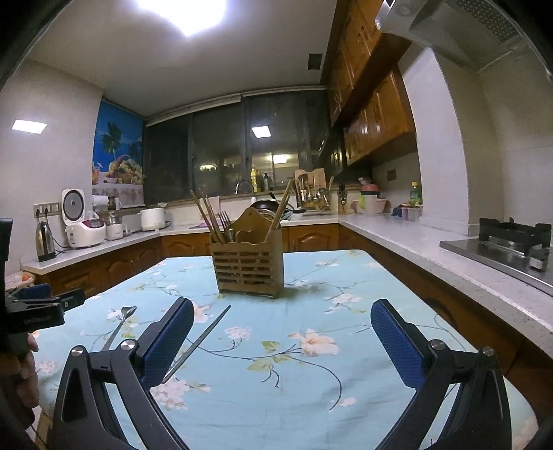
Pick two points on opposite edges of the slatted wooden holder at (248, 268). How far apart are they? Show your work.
True size ≈ 15.5 cm
Edge pixels: (215, 273), (283, 260)
Apparent size = sqrt((283 - 215)^2 + (273 - 260)^2) = 69 px
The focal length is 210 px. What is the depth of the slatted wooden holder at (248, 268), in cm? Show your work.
Depth = focal length * true size / apparent size = 210 * 15.5 / 69 = 47.2 cm
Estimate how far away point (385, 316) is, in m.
0.09
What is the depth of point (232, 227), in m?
0.50
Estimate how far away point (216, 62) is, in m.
1.40
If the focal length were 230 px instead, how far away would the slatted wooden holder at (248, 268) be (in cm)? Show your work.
Depth = focal length * true size / apparent size = 230 * 15.5 / 69 = 51.7 cm
